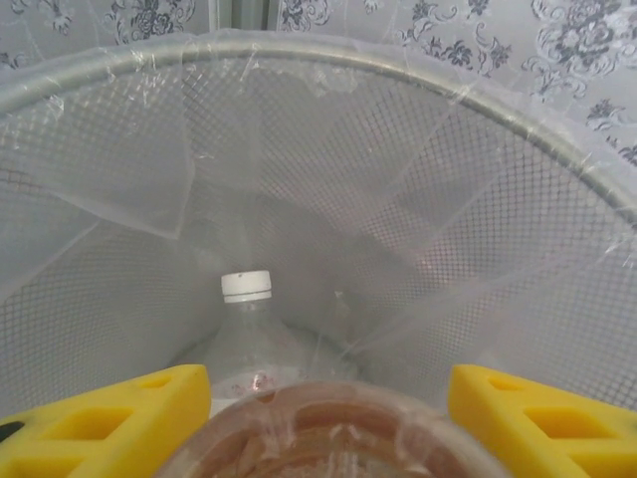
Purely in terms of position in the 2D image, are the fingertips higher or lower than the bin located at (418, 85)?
lower
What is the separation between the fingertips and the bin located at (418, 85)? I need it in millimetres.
approx. 126 millimetres
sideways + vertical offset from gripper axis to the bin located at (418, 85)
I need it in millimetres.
right by 37 millimetres; up by 60 millimetres
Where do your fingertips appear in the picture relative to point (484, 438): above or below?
above
